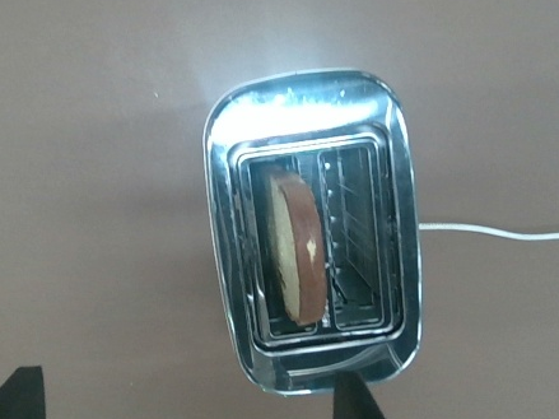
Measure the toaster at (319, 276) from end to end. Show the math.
Real size ≈ 24.6 cm
Edges: (298, 72), (332, 389)
Size in the image = sqrt((332 - 298)^2 + (389 - 72)^2) = 319 px
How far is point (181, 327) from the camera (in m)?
0.579
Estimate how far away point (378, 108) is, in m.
0.354
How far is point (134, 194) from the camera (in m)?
0.555
